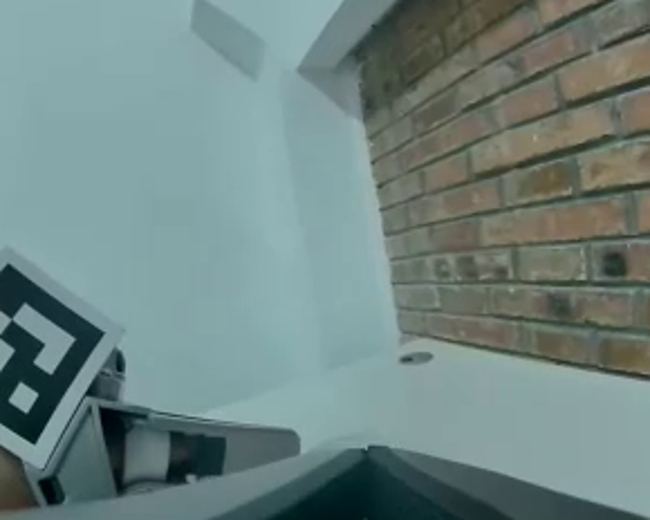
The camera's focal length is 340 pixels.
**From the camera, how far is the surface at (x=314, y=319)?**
About 74.7 cm from the camera.

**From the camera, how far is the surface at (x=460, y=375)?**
About 47.3 cm from the camera.

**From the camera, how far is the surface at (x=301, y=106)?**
About 76.7 cm from the camera.

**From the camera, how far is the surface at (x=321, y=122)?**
About 77.9 cm from the camera.

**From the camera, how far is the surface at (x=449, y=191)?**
About 58.3 cm from the camera.

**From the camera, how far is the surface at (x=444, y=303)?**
About 63.0 cm from the camera.

